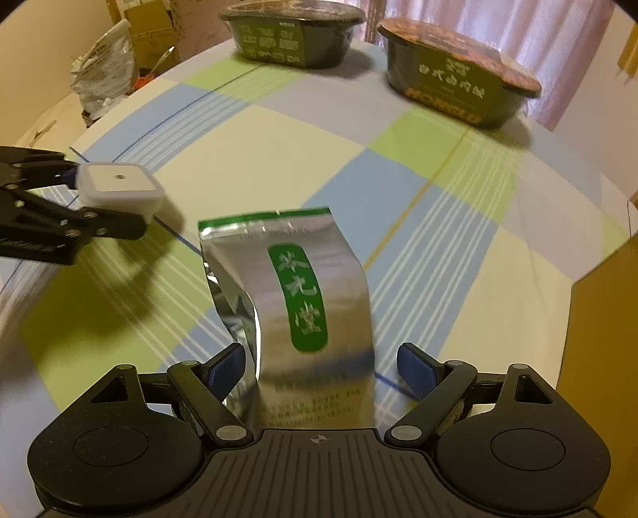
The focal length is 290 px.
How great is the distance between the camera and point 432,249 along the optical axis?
21.5 centimetres

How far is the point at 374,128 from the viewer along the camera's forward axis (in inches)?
10.93

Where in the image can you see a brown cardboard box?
(598, 339)

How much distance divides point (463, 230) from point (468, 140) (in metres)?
0.140

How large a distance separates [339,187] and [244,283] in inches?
6.07

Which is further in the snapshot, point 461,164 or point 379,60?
point 379,60

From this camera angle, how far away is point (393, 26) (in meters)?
0.247

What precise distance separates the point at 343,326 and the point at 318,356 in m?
0.015

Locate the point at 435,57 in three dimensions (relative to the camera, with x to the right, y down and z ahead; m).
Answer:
(0.124, -0.231, 0.236)

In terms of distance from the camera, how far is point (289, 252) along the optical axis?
4.67 inches

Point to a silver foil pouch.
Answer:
(302, 295)

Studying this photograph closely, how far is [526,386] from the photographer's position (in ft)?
0.233

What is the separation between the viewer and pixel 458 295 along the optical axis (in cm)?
19.9

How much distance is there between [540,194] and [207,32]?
3.833ft

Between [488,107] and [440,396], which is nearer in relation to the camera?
[440,396]

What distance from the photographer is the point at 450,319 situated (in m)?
0.190

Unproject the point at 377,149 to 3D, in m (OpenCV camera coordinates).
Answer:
(0.056, -0.120, 0.262)

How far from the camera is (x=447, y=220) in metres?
0.228

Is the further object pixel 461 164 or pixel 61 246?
pixel 461 164
